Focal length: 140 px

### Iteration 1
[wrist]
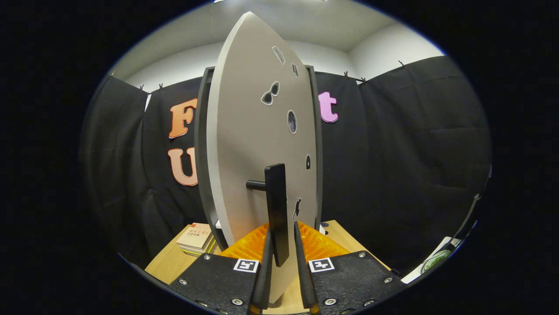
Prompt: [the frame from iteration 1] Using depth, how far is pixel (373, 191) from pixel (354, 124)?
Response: 65.3 centimeters.


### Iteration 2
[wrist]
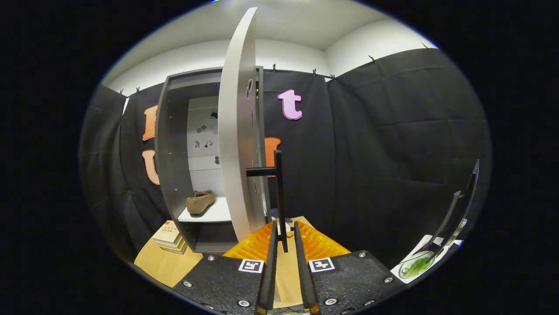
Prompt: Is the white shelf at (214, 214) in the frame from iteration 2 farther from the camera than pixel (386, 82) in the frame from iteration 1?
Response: No.

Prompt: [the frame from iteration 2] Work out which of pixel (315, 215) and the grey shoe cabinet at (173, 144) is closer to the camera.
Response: The grey shoe cabinet at (173, 144).

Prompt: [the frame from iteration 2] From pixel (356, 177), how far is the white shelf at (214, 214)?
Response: 96.2 centimeters.

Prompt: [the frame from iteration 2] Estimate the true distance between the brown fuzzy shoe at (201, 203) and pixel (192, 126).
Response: 46.2 centimeters.

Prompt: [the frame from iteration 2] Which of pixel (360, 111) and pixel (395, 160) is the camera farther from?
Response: Pixel (360, 111).

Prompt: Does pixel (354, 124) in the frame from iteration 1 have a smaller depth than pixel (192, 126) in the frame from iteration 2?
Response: No.

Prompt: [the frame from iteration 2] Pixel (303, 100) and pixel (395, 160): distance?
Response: 83.7 centimeters.

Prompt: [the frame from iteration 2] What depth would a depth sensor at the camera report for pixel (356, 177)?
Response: 98.1 centimeters.

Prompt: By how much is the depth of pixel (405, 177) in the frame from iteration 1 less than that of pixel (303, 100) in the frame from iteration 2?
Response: 33.7 centimeters.

